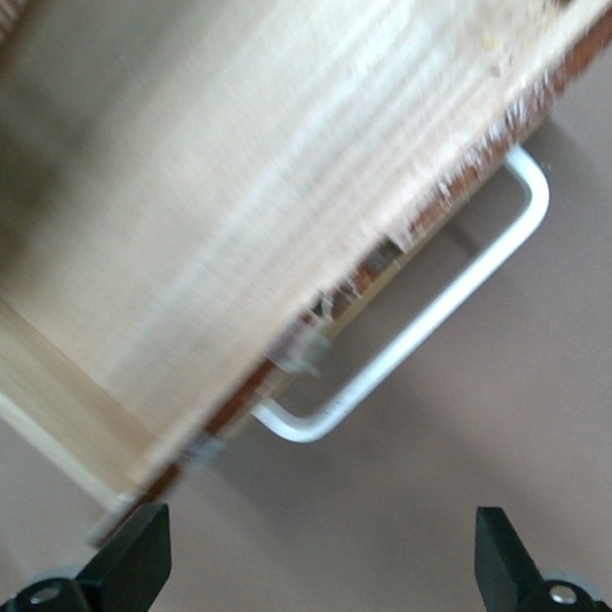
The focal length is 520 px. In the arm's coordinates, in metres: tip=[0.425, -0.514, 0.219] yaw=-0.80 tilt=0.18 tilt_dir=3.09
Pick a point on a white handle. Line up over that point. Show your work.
White handle: pixel (308, 428)
Where the gripper would land: (383, 342)
Gap right in the image: about -0.025 m
Gap up in the image: about -0.007 m
Image right, in the arm's axes = (cos(yaw), sin(yaw)) = (cos(-0.80), sin(-0.80)) = (0.697, -0.717)
Image up, in the arm's axes = (-sin(yaw), cos(yaw)) = (0.717, 0.697)
Move = gap right * image right + gap up * image up = -0.025 * (0.697, -0.717) + (-0.007) * (0.717, 0.697) = (-0.022, 0.013) m
Goal = tip + move = (0.425, -0.514) + (-0.022, 0.013) = (0.403, -0.501) m
Distance to move = sqrt((-0.022)^2 + 0.013^2) = 0.026 m
Lined up before moving (within 0.02 m)? 0.026 >= 0.02, so no
